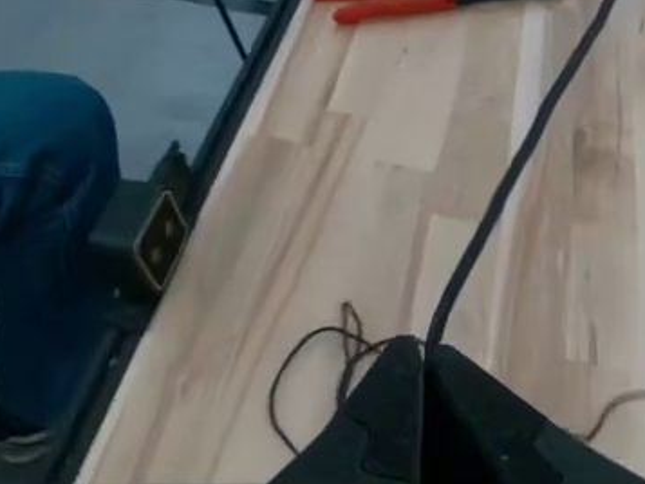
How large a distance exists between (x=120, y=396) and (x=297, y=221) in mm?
141

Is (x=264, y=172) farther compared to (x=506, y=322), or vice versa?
(x=264, y=172)

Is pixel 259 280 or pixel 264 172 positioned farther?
pixel 264 172

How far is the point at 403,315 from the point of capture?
32.8cm

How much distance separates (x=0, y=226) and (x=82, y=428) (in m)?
0.40

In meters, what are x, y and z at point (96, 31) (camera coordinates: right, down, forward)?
(-0.610, -0.571, 1.662)

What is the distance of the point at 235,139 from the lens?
1.335 ft

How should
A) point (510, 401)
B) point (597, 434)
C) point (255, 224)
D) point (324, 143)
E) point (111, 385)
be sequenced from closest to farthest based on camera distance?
point (510, 401), point (597, 434), point (111, 385), point (255, 224), point (324, 143)

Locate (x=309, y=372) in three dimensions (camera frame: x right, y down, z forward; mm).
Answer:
(-6, 70, 310)

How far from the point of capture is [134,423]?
0.30 metres

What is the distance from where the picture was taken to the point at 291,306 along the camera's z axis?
13.11 inches

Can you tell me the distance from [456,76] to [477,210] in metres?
0.13

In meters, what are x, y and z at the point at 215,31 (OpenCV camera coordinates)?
(-0.290, -0.578, 1.659)

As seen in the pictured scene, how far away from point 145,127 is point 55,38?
437 mm

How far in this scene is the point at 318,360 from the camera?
1.030 ft

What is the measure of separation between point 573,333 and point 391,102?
0.21 metres

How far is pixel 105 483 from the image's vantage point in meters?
0.28

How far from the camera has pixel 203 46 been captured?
1.63 metres

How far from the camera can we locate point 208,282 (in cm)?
34.3

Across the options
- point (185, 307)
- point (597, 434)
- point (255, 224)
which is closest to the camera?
point (597, 434)

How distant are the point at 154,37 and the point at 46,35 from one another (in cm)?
28.9

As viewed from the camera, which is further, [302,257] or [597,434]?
[302,257]

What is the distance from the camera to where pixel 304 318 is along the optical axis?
32.8 centimetres
